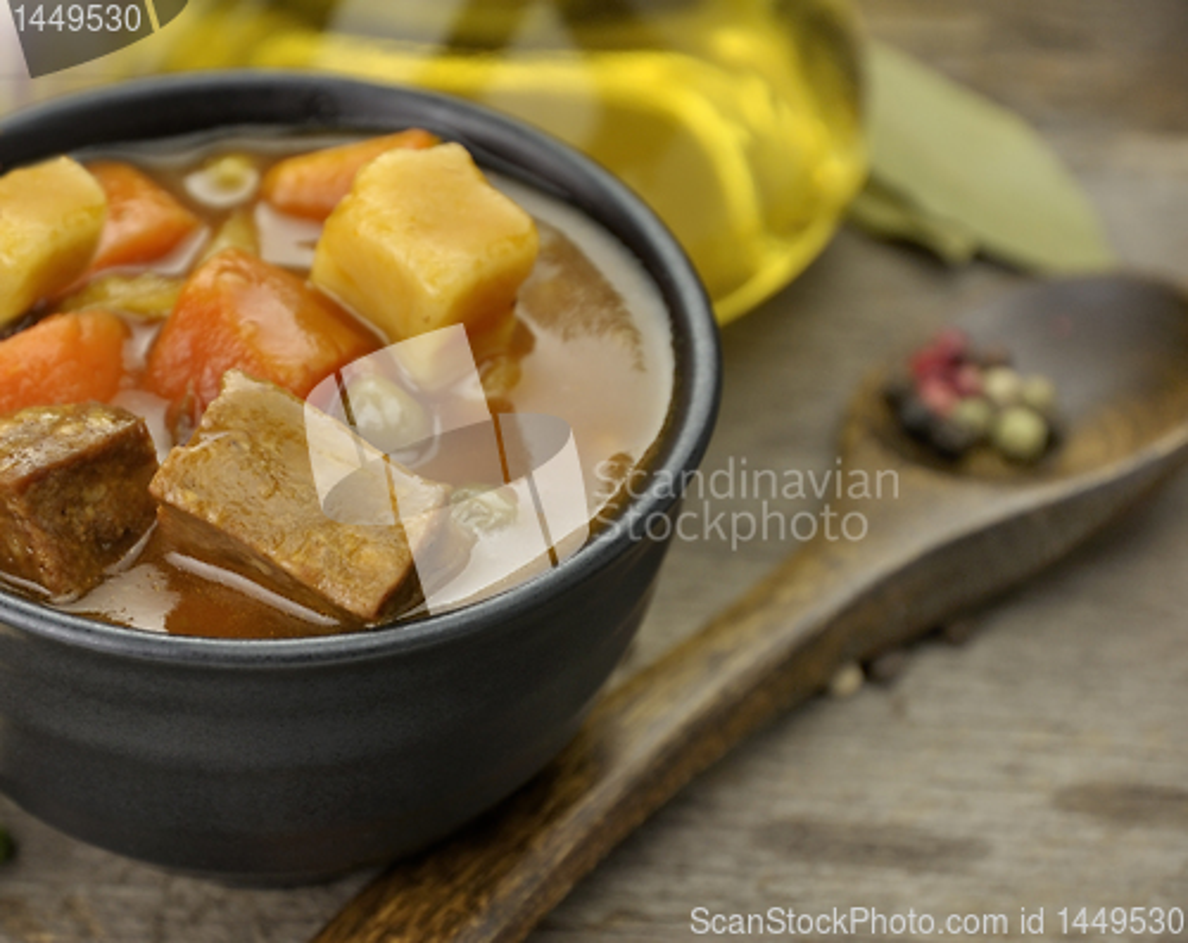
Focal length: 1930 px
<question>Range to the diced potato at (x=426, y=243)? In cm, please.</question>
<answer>about 28.6 cm</answer>
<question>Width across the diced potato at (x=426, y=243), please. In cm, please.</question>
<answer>about 3.3 cm</answer>
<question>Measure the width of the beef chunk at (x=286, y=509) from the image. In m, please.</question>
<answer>about 0.025 m</answer>
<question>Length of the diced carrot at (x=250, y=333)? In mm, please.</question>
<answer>about 31 mm</answer>
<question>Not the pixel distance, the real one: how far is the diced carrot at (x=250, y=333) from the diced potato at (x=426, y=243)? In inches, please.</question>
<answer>about 1.2 in</answer>
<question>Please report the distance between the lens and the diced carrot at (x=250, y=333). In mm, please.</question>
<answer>about 288 mm</answer>
